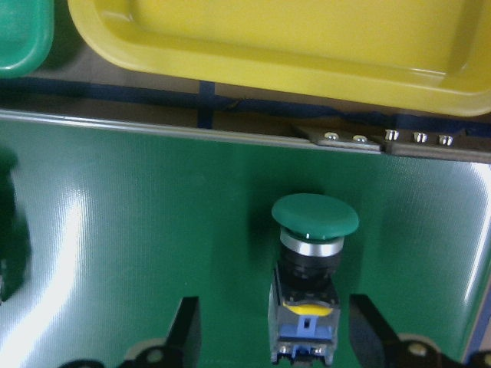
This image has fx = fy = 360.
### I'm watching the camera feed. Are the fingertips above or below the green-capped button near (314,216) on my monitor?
Below.

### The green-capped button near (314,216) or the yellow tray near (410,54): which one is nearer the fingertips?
The green-capped button.

